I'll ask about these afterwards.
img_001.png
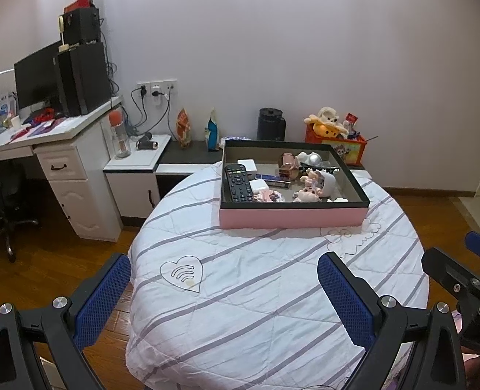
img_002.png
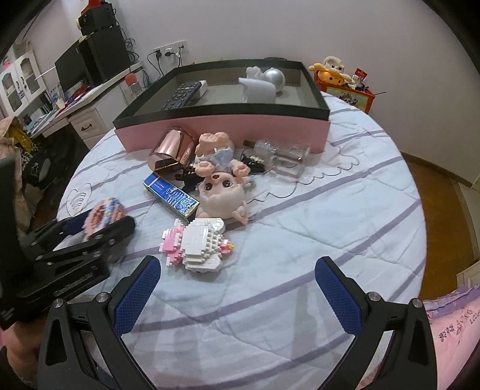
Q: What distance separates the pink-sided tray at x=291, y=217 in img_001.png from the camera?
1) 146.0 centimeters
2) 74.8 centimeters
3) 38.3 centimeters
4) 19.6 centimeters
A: 3)
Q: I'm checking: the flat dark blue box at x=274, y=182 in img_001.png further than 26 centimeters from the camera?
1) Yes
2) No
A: 1)
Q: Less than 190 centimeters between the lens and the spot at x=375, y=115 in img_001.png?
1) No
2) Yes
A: 2)
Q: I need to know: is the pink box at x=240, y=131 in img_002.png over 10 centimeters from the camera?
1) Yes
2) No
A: 1)
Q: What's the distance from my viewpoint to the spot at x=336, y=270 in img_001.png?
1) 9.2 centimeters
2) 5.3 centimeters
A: 1)
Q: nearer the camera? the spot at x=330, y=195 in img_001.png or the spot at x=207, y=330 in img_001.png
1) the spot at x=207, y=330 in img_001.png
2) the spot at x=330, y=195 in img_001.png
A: 1)
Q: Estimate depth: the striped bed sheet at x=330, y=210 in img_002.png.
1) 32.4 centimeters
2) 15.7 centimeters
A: 2)
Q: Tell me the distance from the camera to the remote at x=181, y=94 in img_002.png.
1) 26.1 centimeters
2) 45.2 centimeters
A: 1)
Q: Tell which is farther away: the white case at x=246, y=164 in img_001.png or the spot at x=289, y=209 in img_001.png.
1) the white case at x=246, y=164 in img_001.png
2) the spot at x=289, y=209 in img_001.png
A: 1)
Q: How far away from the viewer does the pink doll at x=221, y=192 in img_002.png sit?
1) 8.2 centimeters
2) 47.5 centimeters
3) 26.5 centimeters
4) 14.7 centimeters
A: 4)
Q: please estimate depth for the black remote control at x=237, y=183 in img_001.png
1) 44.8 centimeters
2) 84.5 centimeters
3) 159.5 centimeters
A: 1)
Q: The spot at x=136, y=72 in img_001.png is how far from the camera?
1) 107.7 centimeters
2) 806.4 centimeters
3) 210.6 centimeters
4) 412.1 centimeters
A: 1)
